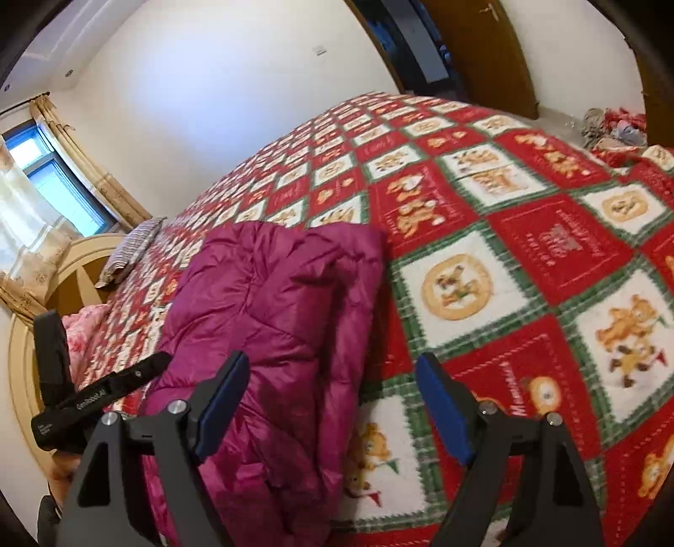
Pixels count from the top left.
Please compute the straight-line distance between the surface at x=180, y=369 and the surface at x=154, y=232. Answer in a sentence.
They're about 1715 millimetres apart.
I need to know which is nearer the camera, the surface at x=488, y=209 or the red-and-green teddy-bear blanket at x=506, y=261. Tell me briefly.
The red-and-green teddy-bear blanket at x=506, y=261.
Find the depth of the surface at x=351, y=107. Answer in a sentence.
It's about 811 millimetres away.
